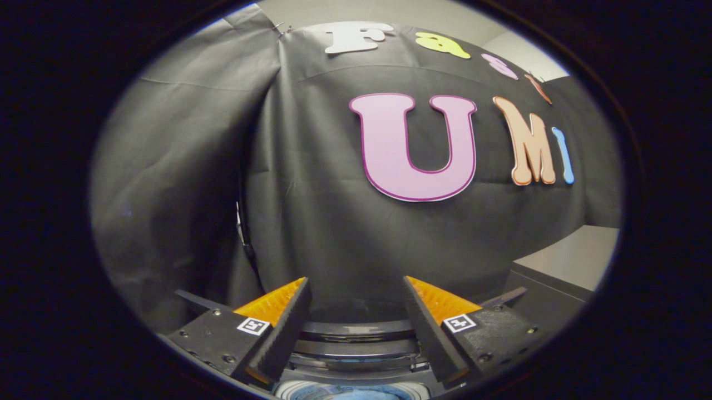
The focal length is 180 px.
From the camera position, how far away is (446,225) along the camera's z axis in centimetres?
38.5

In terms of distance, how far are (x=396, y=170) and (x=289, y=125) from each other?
282mm

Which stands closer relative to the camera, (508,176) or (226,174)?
(226,174)

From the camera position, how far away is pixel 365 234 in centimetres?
39.9

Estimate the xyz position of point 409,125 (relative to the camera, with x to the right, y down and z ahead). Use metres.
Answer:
(0.109, -0.213, 0.363)

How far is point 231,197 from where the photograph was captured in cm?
29.3

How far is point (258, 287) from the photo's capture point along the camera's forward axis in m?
0.31

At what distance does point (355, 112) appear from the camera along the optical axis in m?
0.37

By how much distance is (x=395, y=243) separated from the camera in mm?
397

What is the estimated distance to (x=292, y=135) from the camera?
14.88 inches

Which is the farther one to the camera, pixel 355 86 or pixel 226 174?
pixel 355 86

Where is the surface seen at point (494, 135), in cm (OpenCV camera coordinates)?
(34.6, -21.4, 34.0)

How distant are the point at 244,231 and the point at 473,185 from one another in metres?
0.52

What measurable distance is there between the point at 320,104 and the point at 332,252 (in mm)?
414

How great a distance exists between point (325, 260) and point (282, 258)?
0.10 metres

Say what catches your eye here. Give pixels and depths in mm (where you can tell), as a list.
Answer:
- pale plain room wall (454, 16)
- top-loading washing machine (356, 355)
- black cloth wall (311, 211): 395 mm

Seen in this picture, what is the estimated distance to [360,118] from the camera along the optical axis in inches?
14.79

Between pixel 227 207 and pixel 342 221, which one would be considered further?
pixel 342 221
